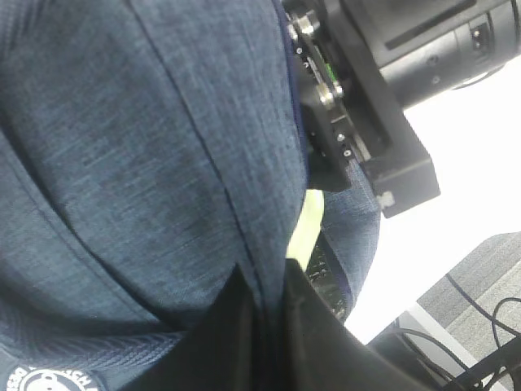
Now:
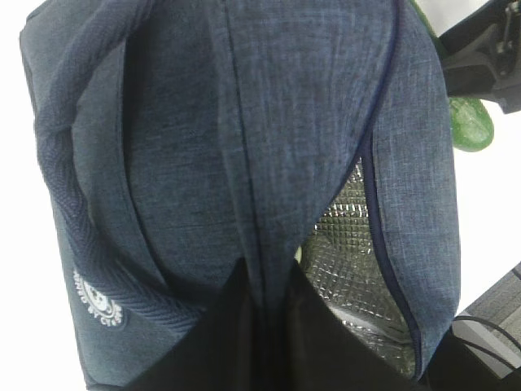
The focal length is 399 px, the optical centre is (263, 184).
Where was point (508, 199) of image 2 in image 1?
[413, 211]
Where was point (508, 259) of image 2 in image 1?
[417, 275]
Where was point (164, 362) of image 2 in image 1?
on the gripper
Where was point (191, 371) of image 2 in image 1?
on the gripper
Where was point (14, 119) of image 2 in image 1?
out of view
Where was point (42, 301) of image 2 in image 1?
out of view
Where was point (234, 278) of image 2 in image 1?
on the gripper
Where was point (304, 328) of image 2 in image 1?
on the gripper
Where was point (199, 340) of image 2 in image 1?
on the gripper
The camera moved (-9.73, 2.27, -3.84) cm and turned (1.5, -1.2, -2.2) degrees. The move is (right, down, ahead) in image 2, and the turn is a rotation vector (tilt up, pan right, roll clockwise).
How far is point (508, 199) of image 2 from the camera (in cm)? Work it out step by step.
Match in image 1: (413, 211)
Lens distortion: small
Without the rotation = (413, 211) rotated by (-1.5, 1.2, 2.2) degrees = (422, 228)
Disparity in x = 422 − 508 = -86 px
Pixels from centre = 422 − 263 = 159 px
Depth = (focal length × move right − pixels from centre × move ahead) / disparity = (399 × (-9.73) − 159 × (-3.84)) / (-86) = (-3882.27 − (-610.56)) / (-86) = -3271.71 / (-86) = 38.0 cm
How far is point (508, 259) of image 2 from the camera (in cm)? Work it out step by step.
Match in image 1: (417, 275)
Lens distortion: small
Without the rotation = (417, 275) rotated by (-1.5, 1.2, 2.2) degrees = (424, 293)
Disparity in x = 424 − 508 = -84 px
Pixels from centre = 424 − 263 = 161 px
Depth = (focal length × move right − pixels from centre × move ahead) / disparity = (399 × (-9.73) − 161 × (-3.84)) / (-84) = (-3882.27 − (-618.24)) / (-84) = -3264.03 / (-84) = 38.9 cm
